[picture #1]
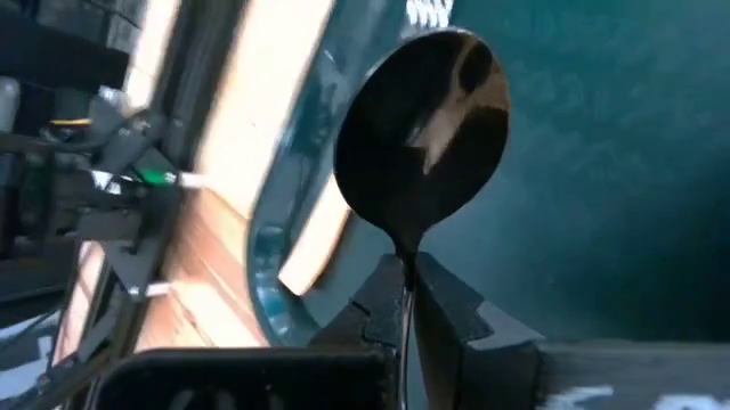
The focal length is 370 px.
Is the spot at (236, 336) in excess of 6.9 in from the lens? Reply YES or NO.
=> YES
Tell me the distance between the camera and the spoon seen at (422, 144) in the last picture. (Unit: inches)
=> 3.8
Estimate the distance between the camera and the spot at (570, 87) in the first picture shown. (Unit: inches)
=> 5.9
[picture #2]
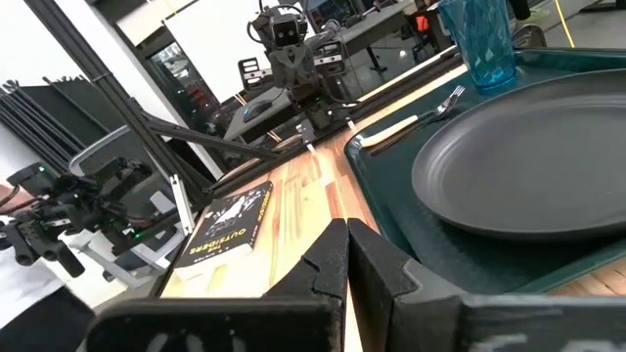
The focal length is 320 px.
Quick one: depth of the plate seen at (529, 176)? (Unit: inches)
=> 12.3
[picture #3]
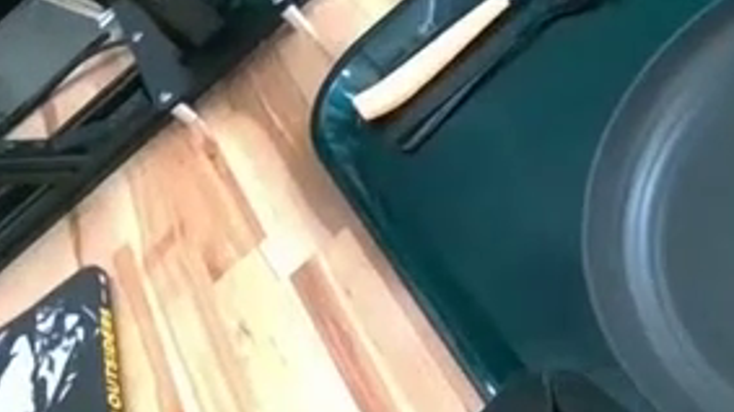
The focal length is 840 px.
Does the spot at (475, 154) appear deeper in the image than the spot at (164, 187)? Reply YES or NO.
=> NO
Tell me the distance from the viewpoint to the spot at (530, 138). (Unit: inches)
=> 17.5
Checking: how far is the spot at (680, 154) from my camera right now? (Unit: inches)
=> 14.1
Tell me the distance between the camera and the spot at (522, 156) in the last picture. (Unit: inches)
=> 17.3
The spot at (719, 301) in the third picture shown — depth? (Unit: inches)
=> 12.6
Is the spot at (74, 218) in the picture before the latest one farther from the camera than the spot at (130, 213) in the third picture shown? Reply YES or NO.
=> YES
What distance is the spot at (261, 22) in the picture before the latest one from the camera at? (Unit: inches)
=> 23.1
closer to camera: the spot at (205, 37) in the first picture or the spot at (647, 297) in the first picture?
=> spot at (647, 297) in the first picture
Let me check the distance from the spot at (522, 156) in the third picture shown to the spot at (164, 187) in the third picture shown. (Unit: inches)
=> 11.2
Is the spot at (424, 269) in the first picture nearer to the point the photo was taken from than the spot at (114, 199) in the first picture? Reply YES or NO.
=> YES
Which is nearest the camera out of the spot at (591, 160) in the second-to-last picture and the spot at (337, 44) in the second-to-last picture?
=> spot at (591, 160) in the second-to-last picture
